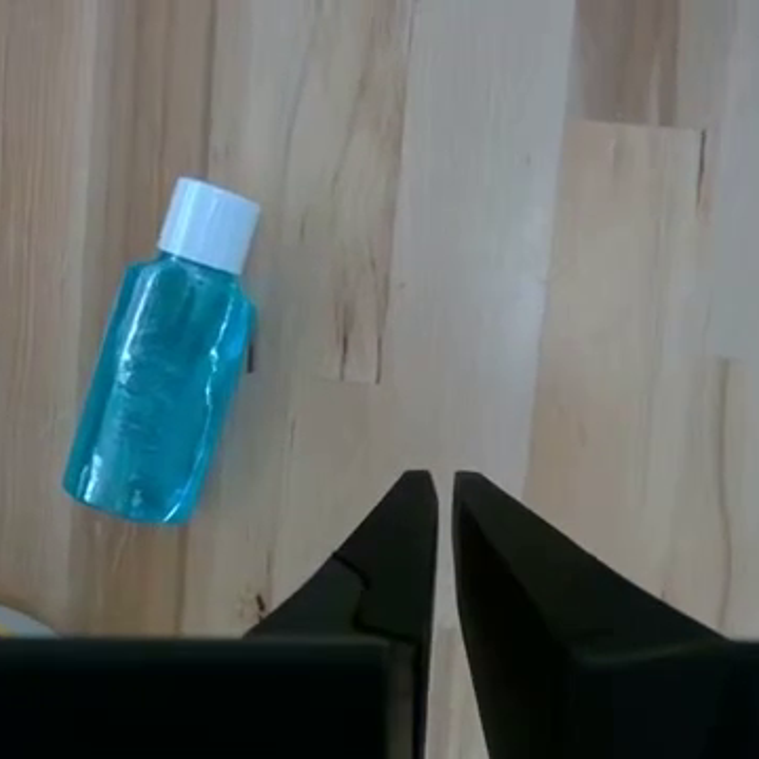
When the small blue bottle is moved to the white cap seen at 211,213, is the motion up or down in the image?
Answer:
Up
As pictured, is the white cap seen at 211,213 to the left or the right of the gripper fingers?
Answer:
Left
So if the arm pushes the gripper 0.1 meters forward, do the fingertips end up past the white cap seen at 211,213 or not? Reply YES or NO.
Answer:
YES
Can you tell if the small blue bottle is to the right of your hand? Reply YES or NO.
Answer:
NO
